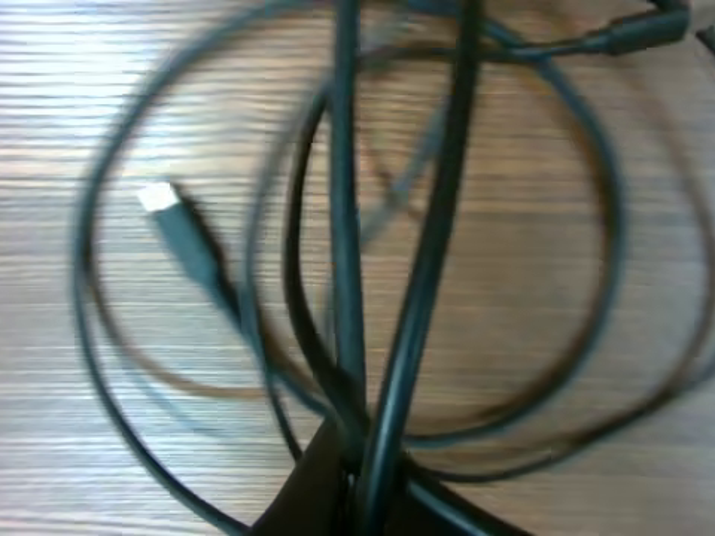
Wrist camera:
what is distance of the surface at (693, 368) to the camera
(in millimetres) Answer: approx. 155 millimetres
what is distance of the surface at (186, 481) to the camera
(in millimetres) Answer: approx. 173 millimetres
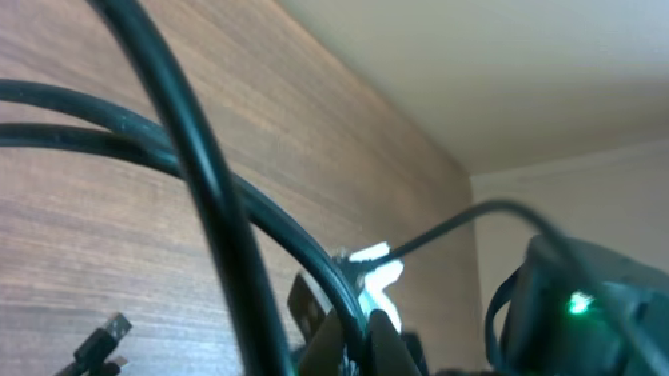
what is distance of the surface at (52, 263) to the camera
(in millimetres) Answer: approx. 295 millimetres
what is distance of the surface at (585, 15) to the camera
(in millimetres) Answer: approx. 536 millimetres
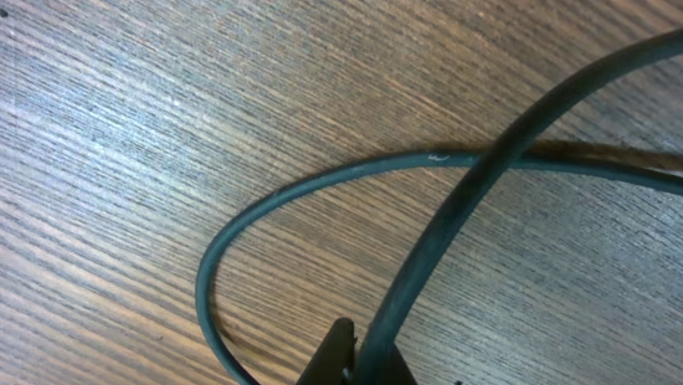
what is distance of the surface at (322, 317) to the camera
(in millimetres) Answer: approx. 125 millimetres
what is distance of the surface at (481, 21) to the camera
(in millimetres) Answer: approx. 83 millimetres
